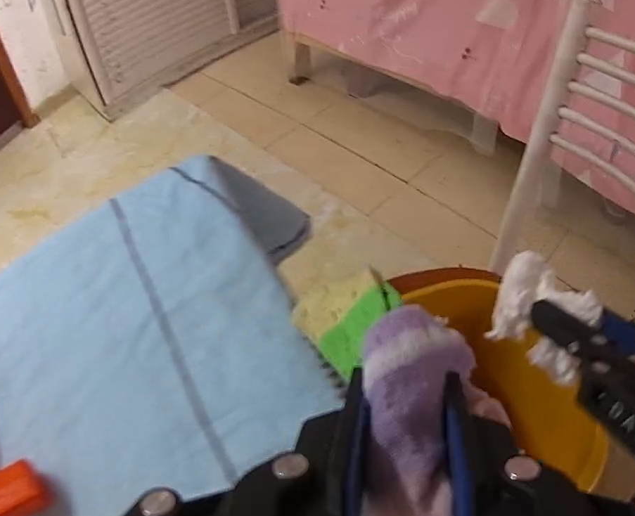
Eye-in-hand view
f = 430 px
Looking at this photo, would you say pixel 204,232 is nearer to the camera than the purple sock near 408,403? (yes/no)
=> no
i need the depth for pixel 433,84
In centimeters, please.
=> approx. 124.6 cm
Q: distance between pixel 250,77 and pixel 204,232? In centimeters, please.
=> approx. 179.3 cm
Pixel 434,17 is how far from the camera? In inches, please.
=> approx. 43.7 in
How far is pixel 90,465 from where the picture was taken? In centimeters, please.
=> approx. 20.6 cm
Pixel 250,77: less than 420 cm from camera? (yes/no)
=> yes
